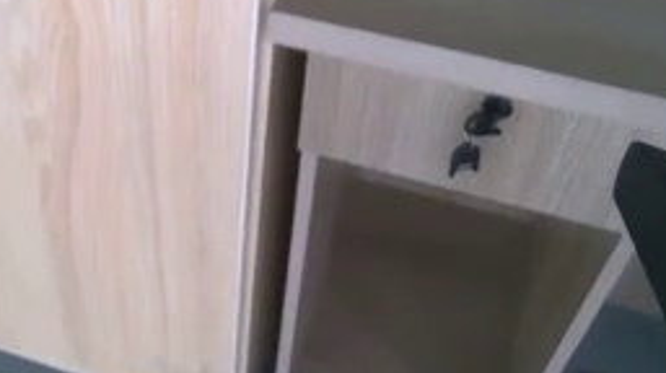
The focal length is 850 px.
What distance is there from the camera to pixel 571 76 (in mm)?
604

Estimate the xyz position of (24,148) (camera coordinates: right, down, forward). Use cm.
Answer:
(-29.0, -3.5, 76.9)

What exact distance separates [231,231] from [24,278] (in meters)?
0.293

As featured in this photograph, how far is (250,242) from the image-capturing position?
79.9cm

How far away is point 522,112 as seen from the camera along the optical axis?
0.639 metres

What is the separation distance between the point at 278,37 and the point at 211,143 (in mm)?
133

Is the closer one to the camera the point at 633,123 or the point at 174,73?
the point at 633,123

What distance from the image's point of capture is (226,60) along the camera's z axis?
65.0cm

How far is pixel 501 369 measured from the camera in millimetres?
1092

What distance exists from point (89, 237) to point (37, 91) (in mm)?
186

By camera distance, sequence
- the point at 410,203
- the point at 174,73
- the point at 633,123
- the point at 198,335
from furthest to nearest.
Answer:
the point at 410,203 → the point at 198,335 → the point at 174,73 → the point at 633,123

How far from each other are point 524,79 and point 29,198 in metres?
0.488

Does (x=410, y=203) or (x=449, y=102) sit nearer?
(x=449, y=102)

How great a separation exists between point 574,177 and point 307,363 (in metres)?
0.496

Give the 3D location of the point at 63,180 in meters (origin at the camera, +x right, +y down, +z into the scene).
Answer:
(-0.259, -0.006, 0.789)

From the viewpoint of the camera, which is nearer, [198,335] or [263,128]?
[263,128]

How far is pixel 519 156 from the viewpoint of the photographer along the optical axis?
0.671 m

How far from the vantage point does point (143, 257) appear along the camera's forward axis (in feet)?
2.782

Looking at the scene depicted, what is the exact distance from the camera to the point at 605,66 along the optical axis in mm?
615

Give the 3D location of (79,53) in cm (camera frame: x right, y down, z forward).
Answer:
(-20.8, -10.8, 67.5)

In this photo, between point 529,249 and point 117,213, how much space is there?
615 mm

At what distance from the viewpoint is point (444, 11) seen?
0.636m

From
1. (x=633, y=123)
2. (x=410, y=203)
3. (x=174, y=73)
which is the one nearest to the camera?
(x=633, y=123)
